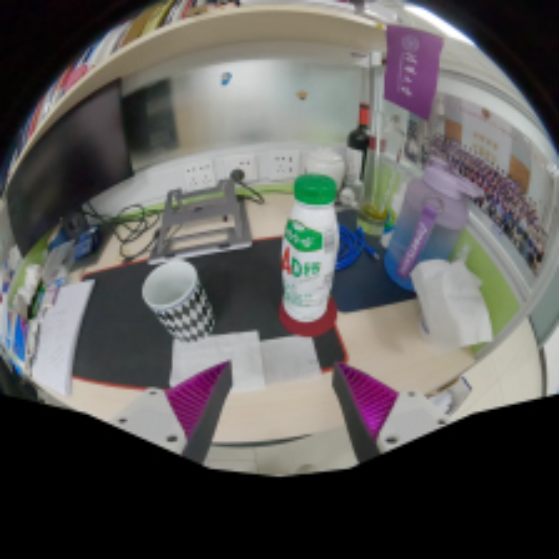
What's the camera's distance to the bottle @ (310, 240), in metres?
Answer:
roughly 0.208 metres
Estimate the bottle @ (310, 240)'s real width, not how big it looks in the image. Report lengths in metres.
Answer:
roughly 0.058 metres
